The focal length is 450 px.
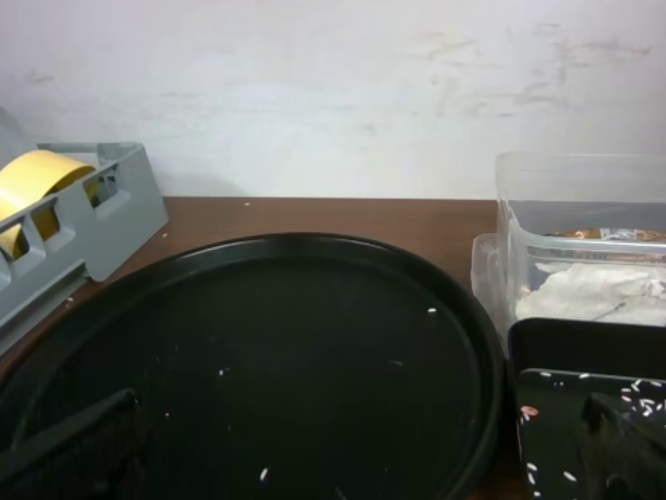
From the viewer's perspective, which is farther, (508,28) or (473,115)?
(473,115)

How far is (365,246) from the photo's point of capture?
469 mm

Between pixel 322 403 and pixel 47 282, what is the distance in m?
0.28

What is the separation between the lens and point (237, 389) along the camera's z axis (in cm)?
33.1

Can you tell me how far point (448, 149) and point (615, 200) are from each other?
22.4 centimetres

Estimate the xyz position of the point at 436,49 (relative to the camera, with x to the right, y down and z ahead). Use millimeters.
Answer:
(122, -236, 521)

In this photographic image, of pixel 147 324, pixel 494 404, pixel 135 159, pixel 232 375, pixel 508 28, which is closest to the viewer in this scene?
pixel 494 404

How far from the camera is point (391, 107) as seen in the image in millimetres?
566

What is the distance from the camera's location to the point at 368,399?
1.020 feet

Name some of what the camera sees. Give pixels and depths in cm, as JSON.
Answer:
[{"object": "pale wall", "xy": [337, 84], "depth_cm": 56.4}]

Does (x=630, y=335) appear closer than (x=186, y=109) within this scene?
Yes

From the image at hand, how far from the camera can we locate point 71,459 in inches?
2.91

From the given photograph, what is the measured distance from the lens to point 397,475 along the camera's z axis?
10.17 inches

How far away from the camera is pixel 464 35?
50.8 centimetres

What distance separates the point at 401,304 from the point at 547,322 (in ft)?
0.42

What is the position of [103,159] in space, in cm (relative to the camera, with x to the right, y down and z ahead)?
(-29.2, -11.6, 59.2)

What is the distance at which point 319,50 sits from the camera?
54.9 centimetres

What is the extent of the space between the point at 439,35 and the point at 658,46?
24.1 cm
